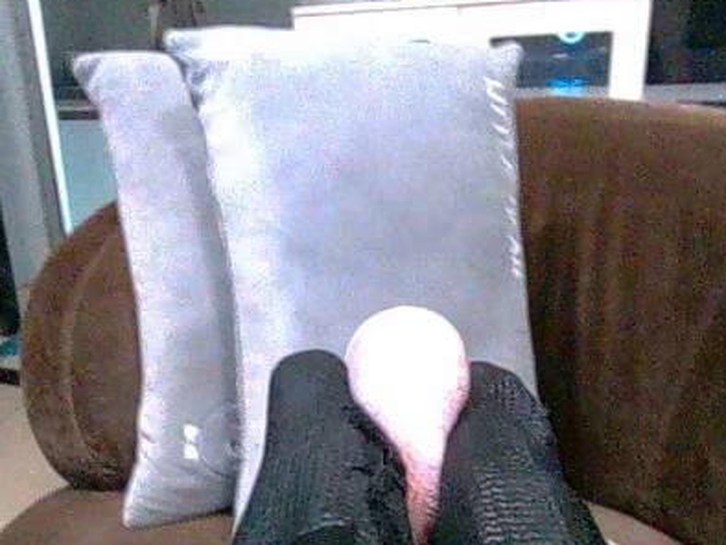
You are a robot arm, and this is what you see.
> Tell me if the spot at pixel 363,231 is beyond 100cm from the camera.
No.
> Which is at less depth: the spot at pixel 126,415 or the spot at pixel 284,214?
spot at pixel 284,214
> What's the camera's distance to the spot at pixel 651,264? (in cm) Digits only.
66.2
> Give me the range from the camera to the spot at pixel 266,63. (in cm) Digits only.
55.0
> Depth to the spot at pixel 334,501, please. (in cm) Digits only.
6.3
